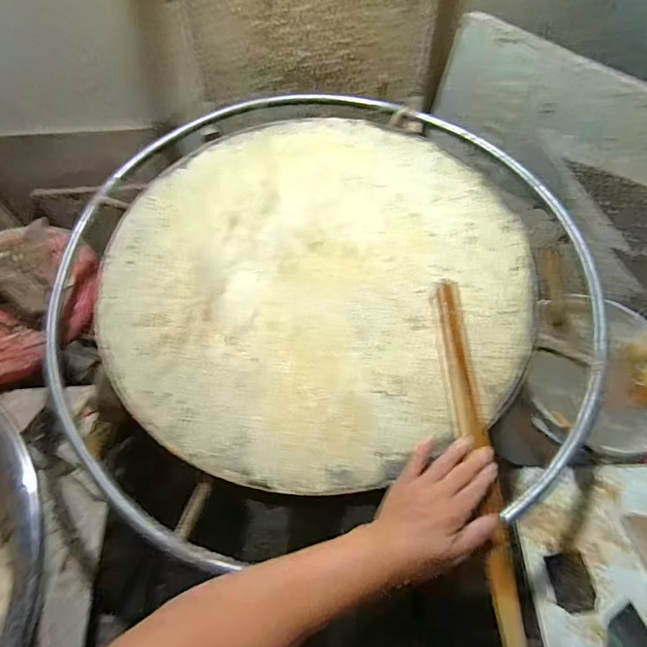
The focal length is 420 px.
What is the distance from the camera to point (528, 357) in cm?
55.7

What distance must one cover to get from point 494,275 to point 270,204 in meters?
0.360

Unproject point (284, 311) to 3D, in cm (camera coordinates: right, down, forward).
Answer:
(-5.5, -1.8, 58.7)

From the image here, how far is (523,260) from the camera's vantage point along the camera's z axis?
0.620 meters

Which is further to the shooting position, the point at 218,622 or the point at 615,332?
the point at 615,332

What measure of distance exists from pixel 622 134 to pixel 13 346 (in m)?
1.141

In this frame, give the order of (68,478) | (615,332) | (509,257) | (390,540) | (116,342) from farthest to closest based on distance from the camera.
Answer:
(615,332) > (68,478) > (509,257) > (116,342) > (390,540)

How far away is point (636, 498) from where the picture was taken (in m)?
0.658

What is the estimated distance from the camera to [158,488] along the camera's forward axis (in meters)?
0.744

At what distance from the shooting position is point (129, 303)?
0.596 m

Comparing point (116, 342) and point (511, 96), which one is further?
point (511, 96)

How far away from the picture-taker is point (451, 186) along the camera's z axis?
27.28 inches

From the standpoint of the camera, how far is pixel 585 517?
0.655 m

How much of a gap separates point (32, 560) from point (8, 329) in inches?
16.85

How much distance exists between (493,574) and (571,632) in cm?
27.2

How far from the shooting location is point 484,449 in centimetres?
49.0

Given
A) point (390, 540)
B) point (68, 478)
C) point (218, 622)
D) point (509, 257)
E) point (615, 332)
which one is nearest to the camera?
point (218, 622)

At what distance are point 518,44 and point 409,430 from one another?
2.336 ft

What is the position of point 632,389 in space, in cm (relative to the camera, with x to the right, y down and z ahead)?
(55.6, 11.6, 77.6)

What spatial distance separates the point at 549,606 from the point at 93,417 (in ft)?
2.457

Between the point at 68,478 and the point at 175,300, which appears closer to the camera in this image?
the point at 175,300

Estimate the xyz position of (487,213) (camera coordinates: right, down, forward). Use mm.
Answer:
(261, -177, 663)

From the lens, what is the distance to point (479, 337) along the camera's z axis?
566 mm
